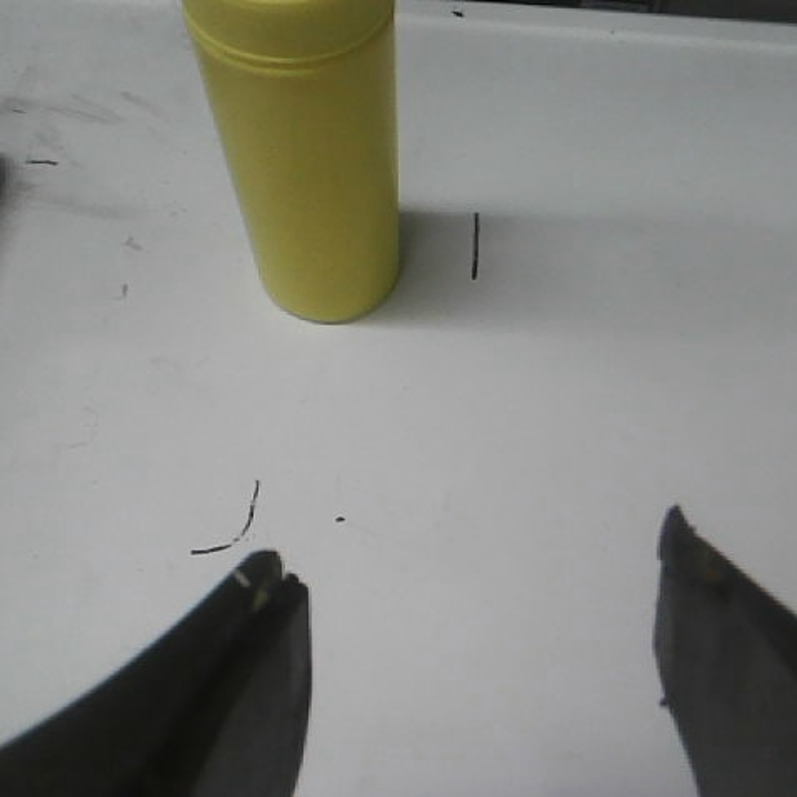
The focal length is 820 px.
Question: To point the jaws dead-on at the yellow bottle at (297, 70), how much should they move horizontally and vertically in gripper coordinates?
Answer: You'd move 5.1cm left and 7.1cm up.

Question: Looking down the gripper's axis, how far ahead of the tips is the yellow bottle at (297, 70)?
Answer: Something like 15.2cm.

